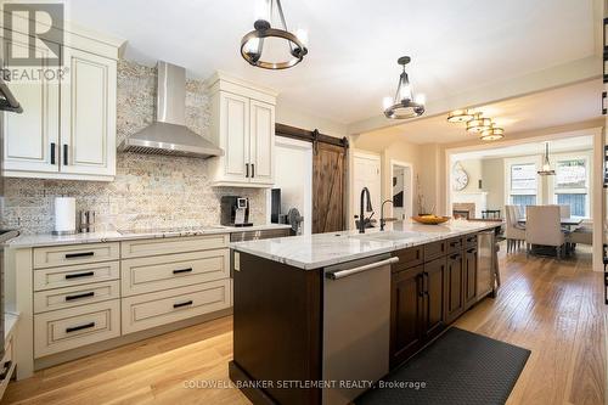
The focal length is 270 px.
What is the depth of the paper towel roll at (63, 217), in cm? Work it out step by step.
Opposite edges: (65, 196), (65, 234)
Real span ≈ 30.8 cm
Apparent span = 234 - 196 = 38 px
Depth = focal length · real span / apparent span = 270 · 30.8 / 38 = 218.8 cm
